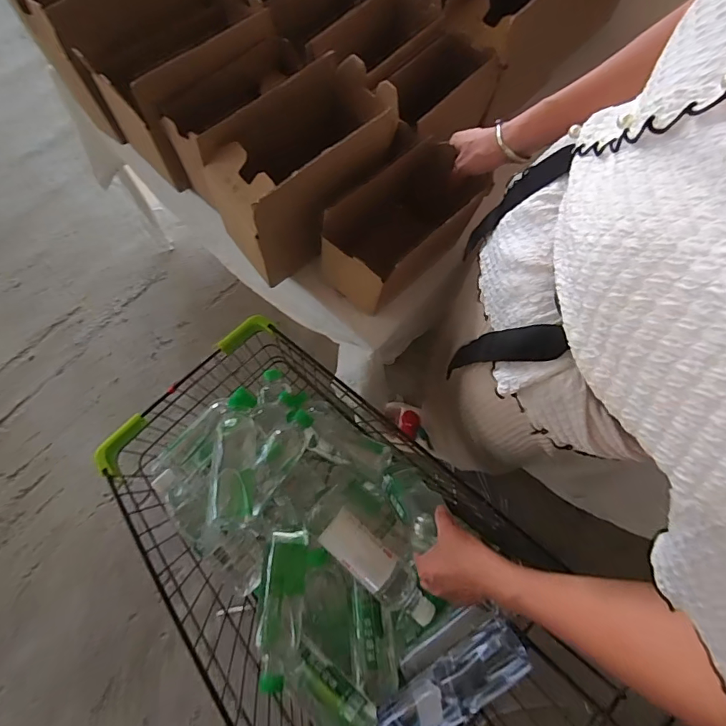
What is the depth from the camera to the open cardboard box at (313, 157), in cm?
66.1
